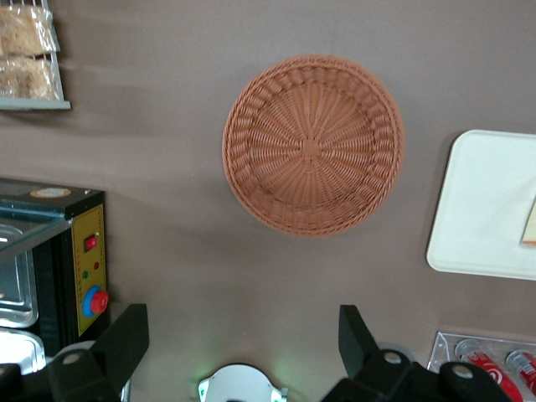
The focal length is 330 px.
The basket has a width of 28.7 cm.
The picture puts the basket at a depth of 55.7 cm.
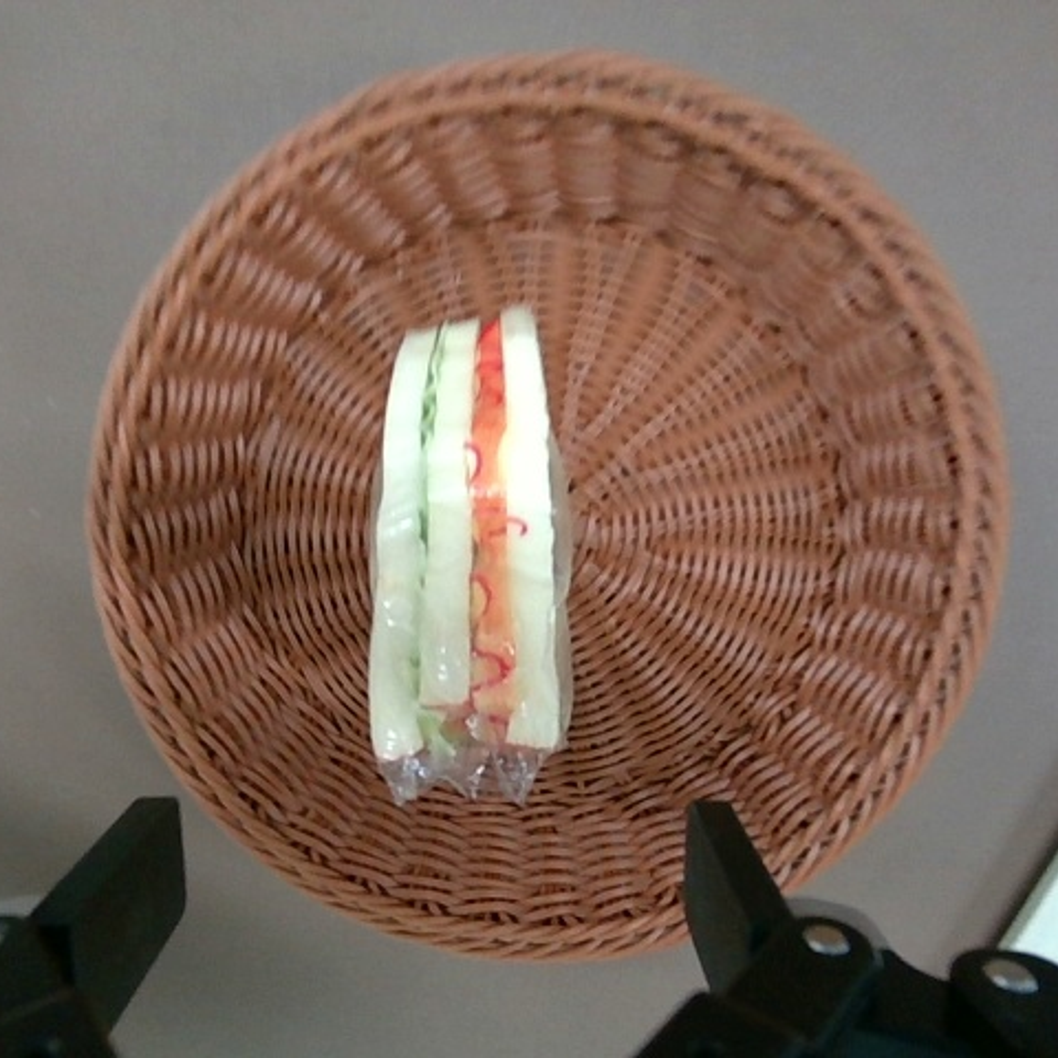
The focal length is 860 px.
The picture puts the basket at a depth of 30.4 cm.
